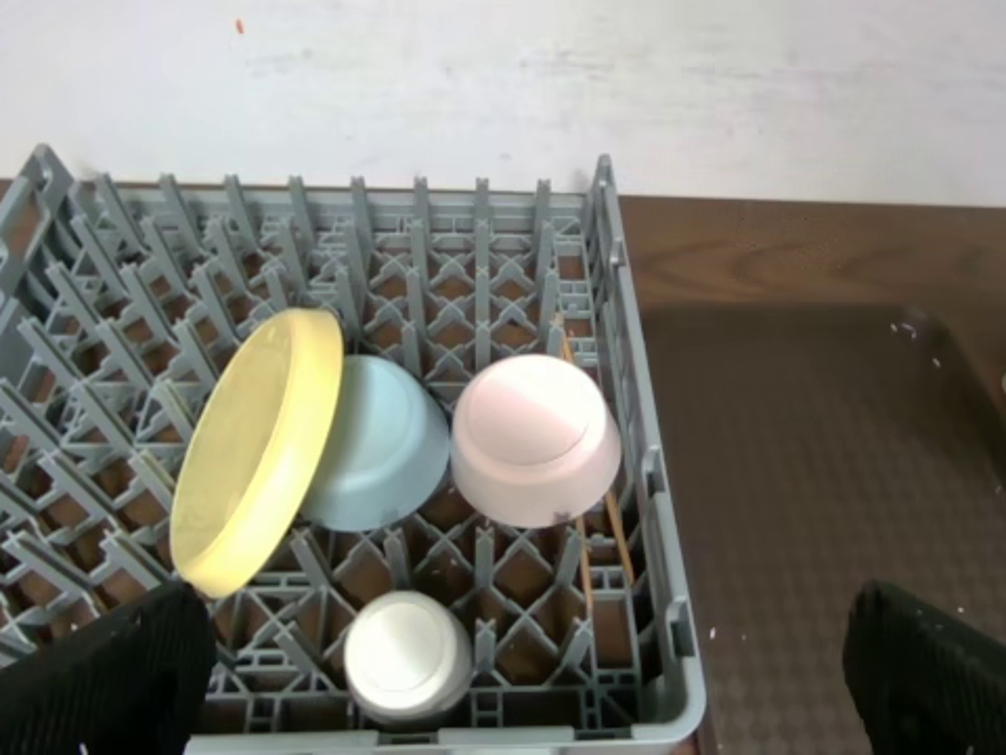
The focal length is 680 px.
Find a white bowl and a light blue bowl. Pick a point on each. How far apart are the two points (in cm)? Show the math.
White bowl: at (535, 426), depth ≈ 43.0 cm
Light blue bowl: at (380, 472), depth ≈ 41.4 cm
Difference across the image ≈ 9.8 cm
Depth difference = 43.0 − 41.4 = 1.6 cm
Total distance = √(difference across the image² + depth difference²) = √(9.8² + 1.6²) = 9.9 cm
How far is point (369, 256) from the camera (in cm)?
63.0
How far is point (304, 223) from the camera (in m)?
0.622
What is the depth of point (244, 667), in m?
0.415
